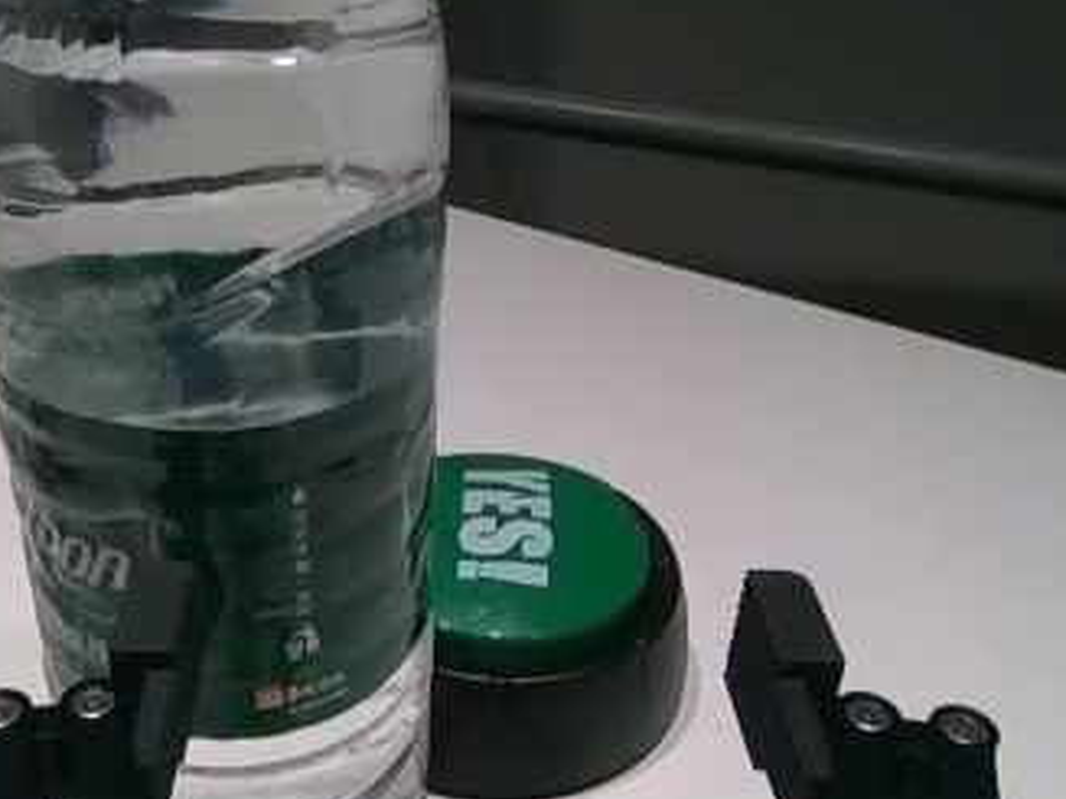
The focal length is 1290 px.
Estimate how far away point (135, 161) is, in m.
0.128
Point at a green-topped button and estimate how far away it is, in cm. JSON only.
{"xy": [546, 604], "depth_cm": 23.9}
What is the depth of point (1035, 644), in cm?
28.9
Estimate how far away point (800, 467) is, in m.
0.348
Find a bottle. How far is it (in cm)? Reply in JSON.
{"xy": [193, 399], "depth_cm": 14.3}
